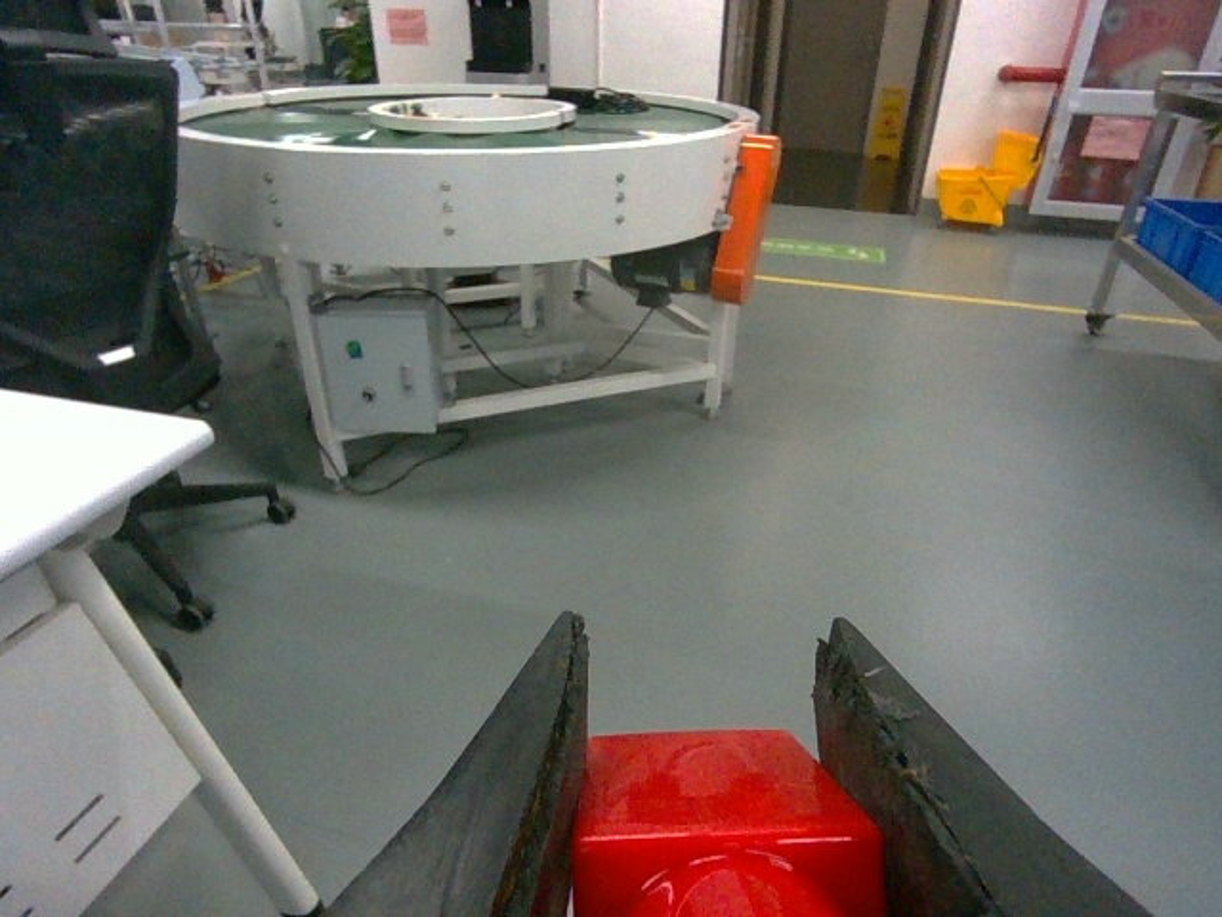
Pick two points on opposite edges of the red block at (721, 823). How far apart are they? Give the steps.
True size ≈ 3.1 cm
Edges: (577, 823), (873, 823)
Size in the image = 873 - 577 = 296 px
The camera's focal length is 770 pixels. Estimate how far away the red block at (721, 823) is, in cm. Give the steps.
Depth = focal length * true size / size in the image = 770 * 3.1 / 296 = 8.1 cm
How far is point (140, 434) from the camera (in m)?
0.687
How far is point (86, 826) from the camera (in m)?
0.780
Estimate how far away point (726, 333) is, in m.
2.486
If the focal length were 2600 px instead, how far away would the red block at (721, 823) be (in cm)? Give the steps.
Depth = focal length * true size / size in the image = 2600 * 3.1 / 296 = 27.2 cm
